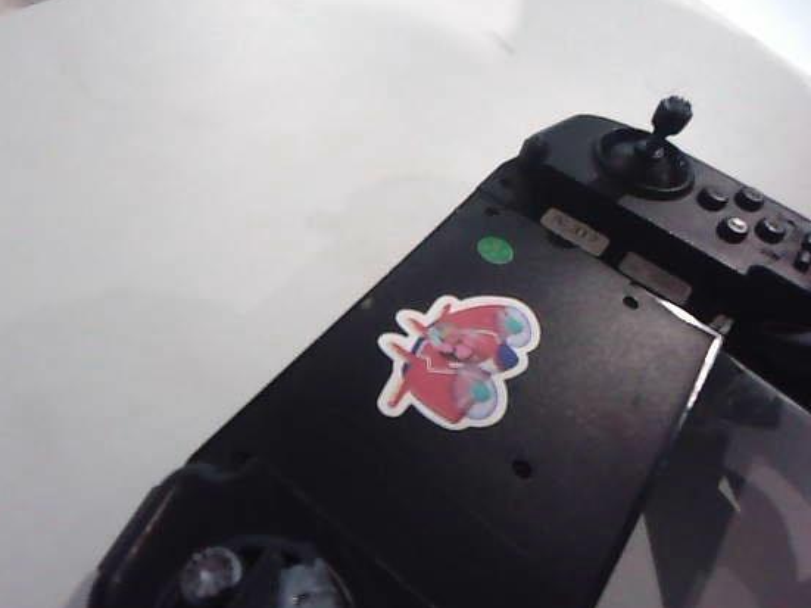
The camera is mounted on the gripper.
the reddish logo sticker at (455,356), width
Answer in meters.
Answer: Close to 0.035 meters.
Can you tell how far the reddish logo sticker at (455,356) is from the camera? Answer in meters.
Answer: That's 0.165 meters.
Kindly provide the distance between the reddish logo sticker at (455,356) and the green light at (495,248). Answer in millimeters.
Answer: My estimate is 42 millimeters.
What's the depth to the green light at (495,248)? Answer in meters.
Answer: I'd say 0.191 meters.
